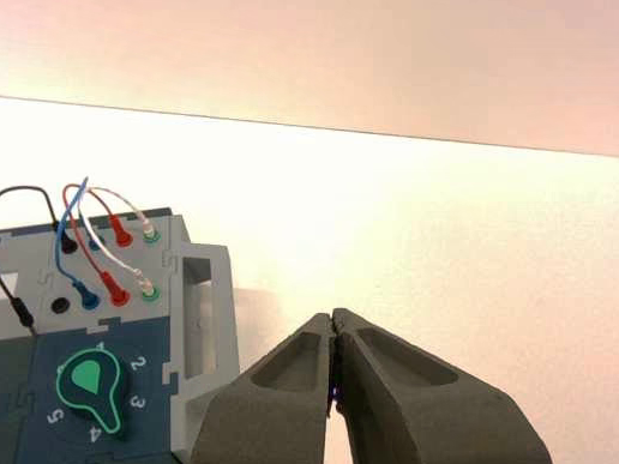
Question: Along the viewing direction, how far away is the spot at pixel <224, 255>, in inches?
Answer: Approximately 16.5 in

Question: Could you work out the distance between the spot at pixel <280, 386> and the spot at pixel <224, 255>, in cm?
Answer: Approximately 33.6 cm

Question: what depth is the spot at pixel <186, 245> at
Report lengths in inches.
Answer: Approximately 16.6 in

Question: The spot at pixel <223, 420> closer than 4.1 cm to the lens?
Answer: No

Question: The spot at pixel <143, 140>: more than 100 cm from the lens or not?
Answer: No

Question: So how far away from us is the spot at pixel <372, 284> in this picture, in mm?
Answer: Approximately 497 mm

